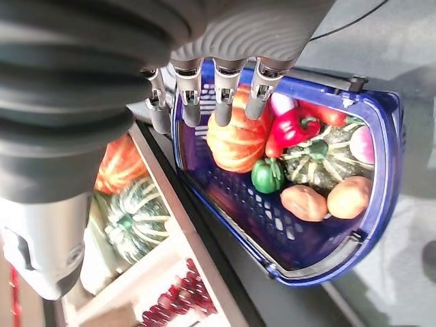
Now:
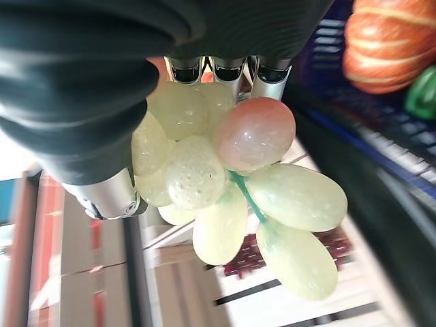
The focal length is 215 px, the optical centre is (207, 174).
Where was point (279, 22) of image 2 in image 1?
on the gripper
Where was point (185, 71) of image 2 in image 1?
on the gripper
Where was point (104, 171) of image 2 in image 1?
on the gripper
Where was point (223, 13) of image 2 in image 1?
on the gripper
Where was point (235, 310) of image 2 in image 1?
out of view
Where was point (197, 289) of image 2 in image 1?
out of view
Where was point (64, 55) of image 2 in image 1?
on the gripper
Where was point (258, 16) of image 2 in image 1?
on the gripper
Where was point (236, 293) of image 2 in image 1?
out of view
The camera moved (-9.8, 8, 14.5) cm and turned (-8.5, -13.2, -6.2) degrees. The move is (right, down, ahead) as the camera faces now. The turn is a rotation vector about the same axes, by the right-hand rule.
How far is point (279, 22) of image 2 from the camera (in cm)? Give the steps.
Same point in image 1: it moves with the camera, so can't triangulate
Estimated depth ~ 6.8 cm
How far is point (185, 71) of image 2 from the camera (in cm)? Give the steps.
Same point in image 1: it moves with the camera, so can't triangulate
Estimated depth ~ 11.4 cm
